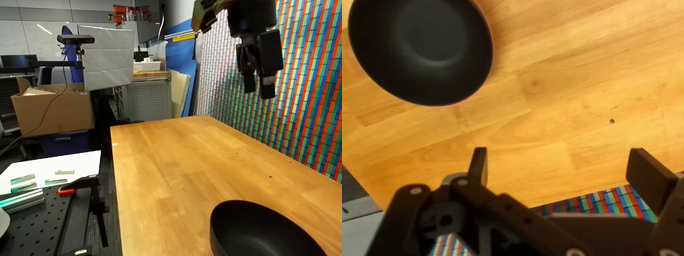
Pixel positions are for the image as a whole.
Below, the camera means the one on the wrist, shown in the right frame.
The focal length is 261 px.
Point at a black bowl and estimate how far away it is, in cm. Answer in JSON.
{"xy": [429, 50], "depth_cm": 38.1}
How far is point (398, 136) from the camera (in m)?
0.487
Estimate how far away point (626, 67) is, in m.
0.402
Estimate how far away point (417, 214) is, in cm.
9.4
